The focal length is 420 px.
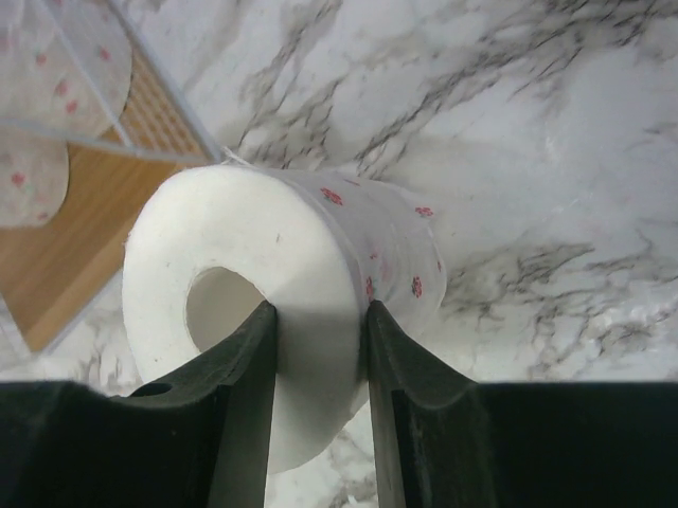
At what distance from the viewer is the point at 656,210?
21.2cm

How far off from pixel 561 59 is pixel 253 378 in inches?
9.04

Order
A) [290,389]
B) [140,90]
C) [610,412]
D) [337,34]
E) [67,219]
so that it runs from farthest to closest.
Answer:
[67,219] > [140,90] > [337,34] > [290,389] > [610,412]

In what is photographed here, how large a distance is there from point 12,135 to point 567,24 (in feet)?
1.26

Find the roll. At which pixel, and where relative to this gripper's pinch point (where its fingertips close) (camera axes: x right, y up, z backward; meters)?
(254, 228), offset (-0.022, 0.029, 0.017)

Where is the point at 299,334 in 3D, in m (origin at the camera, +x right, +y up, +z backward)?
(-0.014, -0.025, -0.133)

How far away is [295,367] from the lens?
0.445 feet

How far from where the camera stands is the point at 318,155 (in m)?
0.28

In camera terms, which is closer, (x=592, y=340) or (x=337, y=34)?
(x=592, y=340)

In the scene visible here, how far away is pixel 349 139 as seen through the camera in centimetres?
27.3

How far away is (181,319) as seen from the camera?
15.2 cm

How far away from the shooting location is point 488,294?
0.817 feet

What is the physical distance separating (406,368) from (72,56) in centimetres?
32.5

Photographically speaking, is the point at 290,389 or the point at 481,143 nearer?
the point at 290,389

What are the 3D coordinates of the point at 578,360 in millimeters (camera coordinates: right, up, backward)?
(135, -59, -234)

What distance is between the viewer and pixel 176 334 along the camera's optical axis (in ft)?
0.51

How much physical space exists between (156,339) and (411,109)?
0.19 meters

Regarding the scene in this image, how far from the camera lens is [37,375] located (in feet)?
1.42
